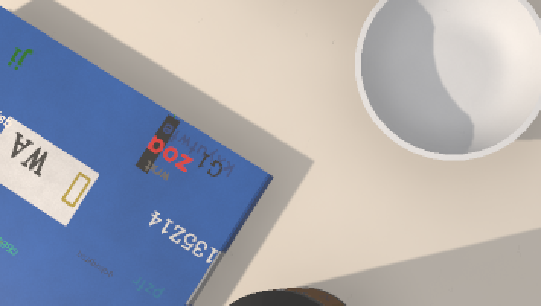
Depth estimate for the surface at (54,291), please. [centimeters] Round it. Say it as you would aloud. fifty-two centimetres
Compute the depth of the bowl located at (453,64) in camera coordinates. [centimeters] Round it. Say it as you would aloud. fifty-one centimetres
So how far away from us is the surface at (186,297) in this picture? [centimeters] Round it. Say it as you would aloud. fifty-one centimetres
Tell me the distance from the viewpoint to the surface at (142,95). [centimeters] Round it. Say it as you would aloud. fifty-two centimetres
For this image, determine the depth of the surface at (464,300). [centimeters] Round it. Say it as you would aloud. fifty centimetres
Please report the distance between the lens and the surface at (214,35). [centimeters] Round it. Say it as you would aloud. fifty-four centimetres
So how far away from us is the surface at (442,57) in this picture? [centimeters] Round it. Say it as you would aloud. fifty-one centimetres
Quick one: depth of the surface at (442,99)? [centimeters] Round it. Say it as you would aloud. fifty-one centimetres
